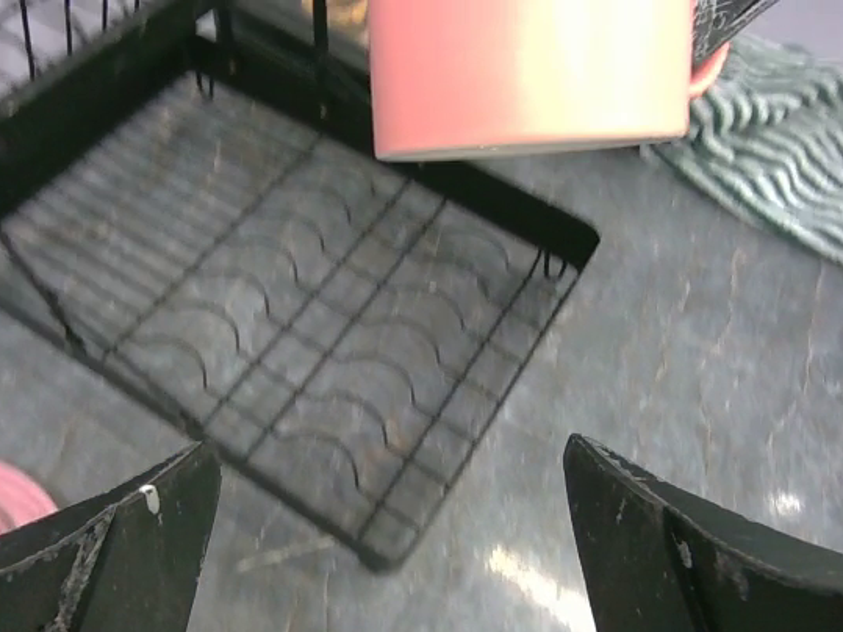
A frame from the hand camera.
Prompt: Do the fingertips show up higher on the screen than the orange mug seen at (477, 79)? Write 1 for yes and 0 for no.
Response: 0

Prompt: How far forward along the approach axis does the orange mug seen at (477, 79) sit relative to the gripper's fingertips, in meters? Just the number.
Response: 0.053

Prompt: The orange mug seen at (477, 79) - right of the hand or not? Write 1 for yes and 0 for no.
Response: 1

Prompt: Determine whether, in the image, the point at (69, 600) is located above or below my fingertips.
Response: below

